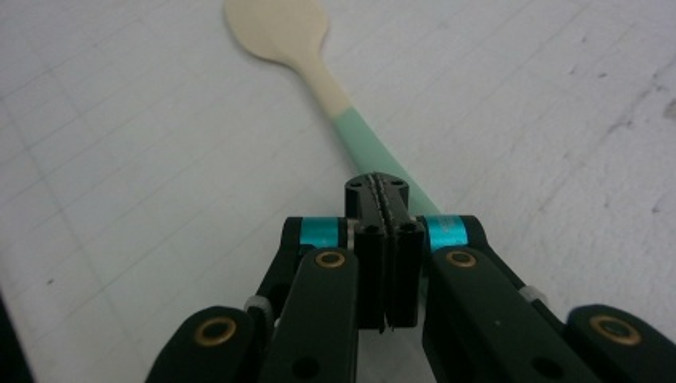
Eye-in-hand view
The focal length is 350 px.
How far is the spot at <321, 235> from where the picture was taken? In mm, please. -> I'd estimate 75 mm.
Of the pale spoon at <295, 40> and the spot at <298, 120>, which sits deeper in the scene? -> The pale spoon at <295, 40> lies farther out.
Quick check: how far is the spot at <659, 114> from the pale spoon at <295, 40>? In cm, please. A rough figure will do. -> Somewhere around 14 cm.
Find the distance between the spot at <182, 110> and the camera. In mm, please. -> About 143 mm.
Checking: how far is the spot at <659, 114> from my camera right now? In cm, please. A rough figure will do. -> 12 cm, roughly.
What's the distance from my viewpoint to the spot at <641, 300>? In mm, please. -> 95 mm or so.
